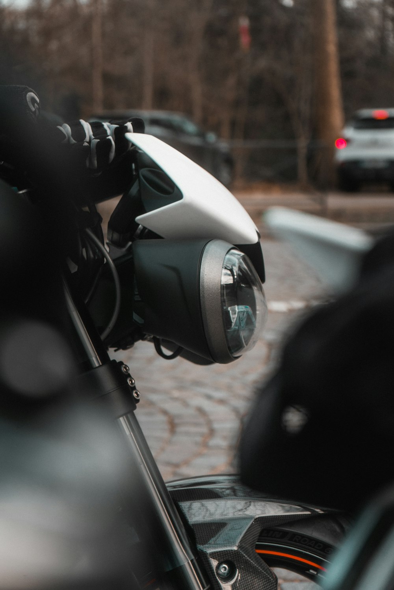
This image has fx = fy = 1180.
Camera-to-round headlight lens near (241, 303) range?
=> 6.2 ft
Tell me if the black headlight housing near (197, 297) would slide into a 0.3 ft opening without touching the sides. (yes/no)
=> no
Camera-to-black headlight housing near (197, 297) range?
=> 6.0 ft
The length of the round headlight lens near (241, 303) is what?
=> 0.5 ft
